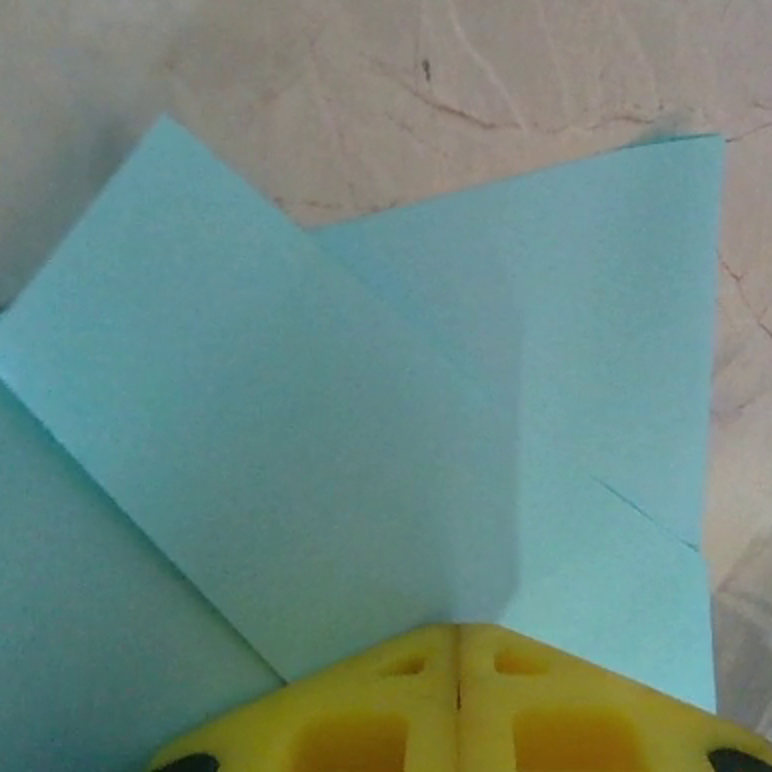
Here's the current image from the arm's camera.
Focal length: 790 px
Find the depth of the sheet at 425,409.
a. 8 inches
b. 5 inches
c. 3 inches
d. 14 inches
=> c.
